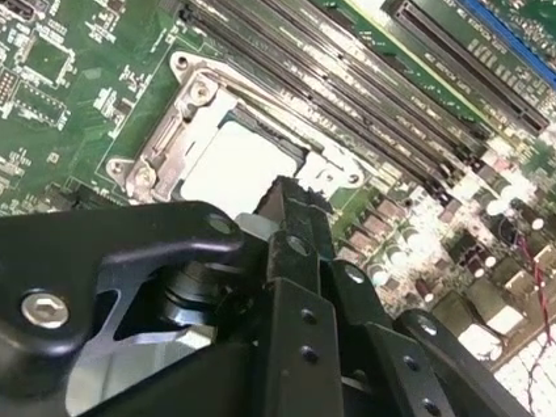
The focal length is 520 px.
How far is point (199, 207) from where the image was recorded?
11.2cm

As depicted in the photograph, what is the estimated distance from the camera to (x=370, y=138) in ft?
0.782

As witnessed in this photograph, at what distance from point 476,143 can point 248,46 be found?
0.112 metres

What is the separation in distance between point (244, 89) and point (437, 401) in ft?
0.537

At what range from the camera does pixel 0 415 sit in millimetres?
62

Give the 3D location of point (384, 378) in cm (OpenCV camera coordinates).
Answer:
(1.8, 2.9, 8.7)

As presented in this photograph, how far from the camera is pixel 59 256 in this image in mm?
78

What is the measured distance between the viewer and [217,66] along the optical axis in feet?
0.710

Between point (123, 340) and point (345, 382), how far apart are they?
0.137 feet

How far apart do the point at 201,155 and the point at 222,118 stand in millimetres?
18

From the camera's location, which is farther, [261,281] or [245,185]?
[245,185]

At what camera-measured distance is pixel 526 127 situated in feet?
0.771

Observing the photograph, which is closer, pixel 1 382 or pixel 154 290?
pixel 1 382

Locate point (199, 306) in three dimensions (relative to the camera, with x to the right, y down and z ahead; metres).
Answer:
(-0.016, 0.020, 0.107)

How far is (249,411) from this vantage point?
0.070 meters

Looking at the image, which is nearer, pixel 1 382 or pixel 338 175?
pixel 1 382

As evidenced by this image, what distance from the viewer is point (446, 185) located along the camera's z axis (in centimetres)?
24.5

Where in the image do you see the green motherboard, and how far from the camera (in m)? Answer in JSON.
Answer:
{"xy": [64, 45], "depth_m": 0.208}
